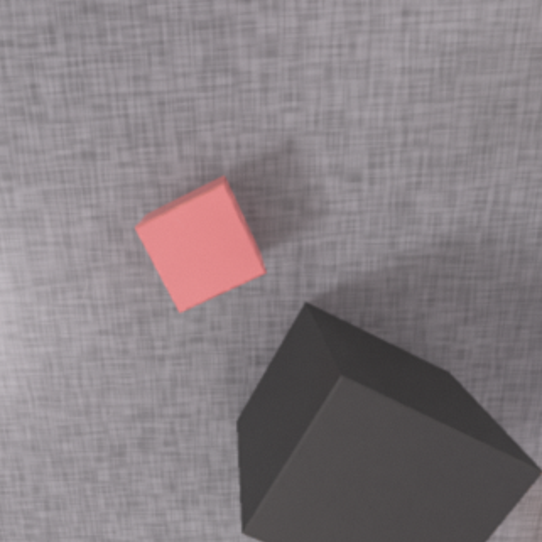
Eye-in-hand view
jaws-to-cube @ 201,245 translation	0.6 inches left, 1.2 inches up, 4.4 inches forward
the box @ 373,461 horizontal side vs hand	Right
the point at 541,485 horizontal offset from tool tip	5.6 inches right
end effector advance needed to reach the box @ 373,461	2.7 inches
